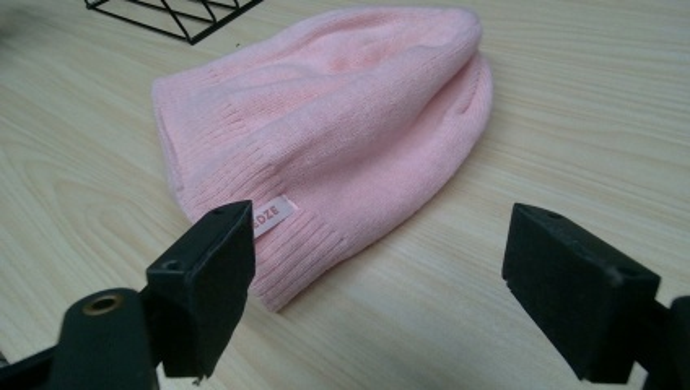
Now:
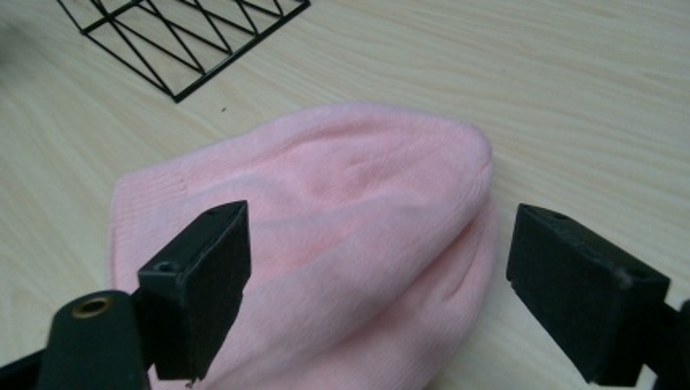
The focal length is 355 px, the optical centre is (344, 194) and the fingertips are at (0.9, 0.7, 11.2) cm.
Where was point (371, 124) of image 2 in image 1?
[379, 15]
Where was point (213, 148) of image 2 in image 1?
[241, 51]
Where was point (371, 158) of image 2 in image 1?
[381, 39]
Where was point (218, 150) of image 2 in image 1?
[246, 51]
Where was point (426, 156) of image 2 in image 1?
[426, 33]
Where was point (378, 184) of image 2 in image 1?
[388, 58]
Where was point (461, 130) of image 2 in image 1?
[452, 10]
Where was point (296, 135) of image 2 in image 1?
[317, 29]
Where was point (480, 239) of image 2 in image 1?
[479, 77]
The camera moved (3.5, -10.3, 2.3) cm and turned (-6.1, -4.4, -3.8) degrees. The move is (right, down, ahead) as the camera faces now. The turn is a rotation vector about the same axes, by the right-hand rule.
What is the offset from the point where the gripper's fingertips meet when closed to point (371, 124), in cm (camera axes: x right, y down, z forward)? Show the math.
Same point in image 1: (379, 15)
Lens distortion: small
Corrected for the turn = (379, 15) rotated by (6.1, 4.4, 3.8) degrees = (424, -34)
Parallax in y = -34 - 124 = -158 px
Pixels from centre = -34 - 194 = -228 px
Depth = (focal length × move down - pixels from centre × move ahead) / parallax = (355 × (-10.3) - (-228) × 2.3) / (-158) = (-3656.5 - (-524.4)) / (-158) = -3132.1 / (-158) = 19.8 cm
Right of the camera = (x - centre x) × depth / focal length = (371 - 344) × 19.8 / 355 = 1.5 cm
Down from the camera = (y - centre y) × depth / focal length = (124 - 194) × 19.8 / 355 = -3.9 cm
Offset = (right, down, depth) - fingertips = (1.5, -3.9, 19.8) - (0.9, 0.7, 11.2) = (0.6, -4.6, 8.6) cm
Between the fingers? no
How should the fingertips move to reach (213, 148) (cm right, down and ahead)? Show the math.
Same point in image 1: (241, 51)
Lens distortion: small
Corrected for the turn = (241, 51) rotated by (6.1, 4.4, 3.8) degrees = (277, 2)
Parallax in y = 2 - 148 = -146 px
Pixels from centre = 2 - 194 = -192 px
Depth = (focal length × move down - pixels from centre × move ahead) / parallax = (355 × (-10.3) - (-192) × 2.3) / (-146) = (-3656.5 - (-441.6)) / (-146) = -3214.9 / (-146) = 22.0 cm
Right of the camera = (x - centre x) × depth / focal length = (213 - 344) × 22.0 / 355 = -8.1 cm
Down from the camera = (y - centre y) × depth / focal length = (148 - 194) × 22.0 / 355 = -2.9 cm
Offset = (right, down, depth) - fingertips = (-8.1, -2.9, 22.0) - (0.9, 0.7, 11.2) = (-9.0, -3.6, 10.8) cm
Between the fingers? no
